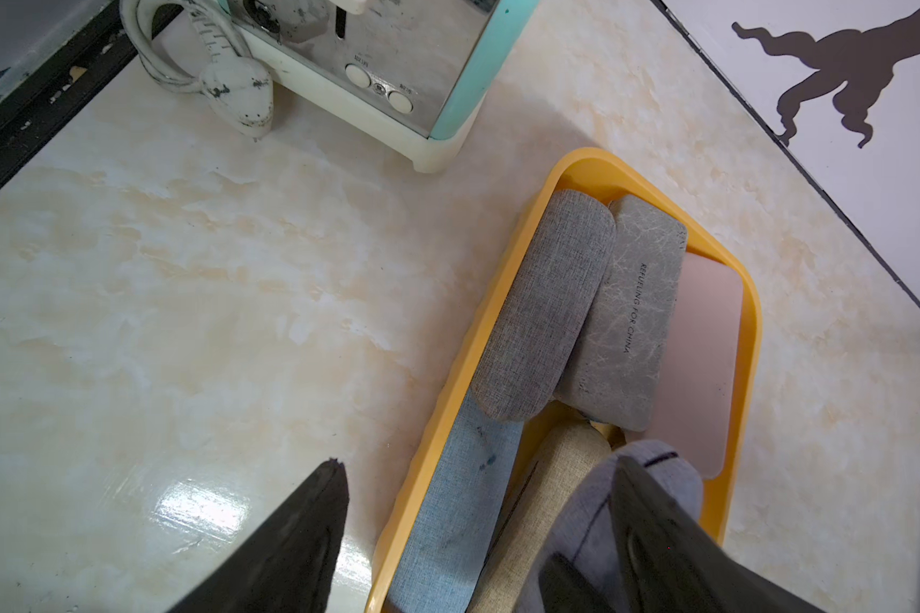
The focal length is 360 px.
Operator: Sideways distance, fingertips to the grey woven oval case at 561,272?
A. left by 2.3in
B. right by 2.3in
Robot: B
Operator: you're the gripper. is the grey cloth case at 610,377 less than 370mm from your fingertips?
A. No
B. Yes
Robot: B
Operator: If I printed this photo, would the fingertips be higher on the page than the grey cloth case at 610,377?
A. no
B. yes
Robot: A
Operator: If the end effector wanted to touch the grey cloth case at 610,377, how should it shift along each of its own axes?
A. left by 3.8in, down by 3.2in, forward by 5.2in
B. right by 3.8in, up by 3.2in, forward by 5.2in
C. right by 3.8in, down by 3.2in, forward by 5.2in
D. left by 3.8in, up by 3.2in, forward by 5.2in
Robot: C
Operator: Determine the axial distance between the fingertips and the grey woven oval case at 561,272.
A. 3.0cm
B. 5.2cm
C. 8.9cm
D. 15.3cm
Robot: D
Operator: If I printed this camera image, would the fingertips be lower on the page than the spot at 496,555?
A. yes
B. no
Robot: B
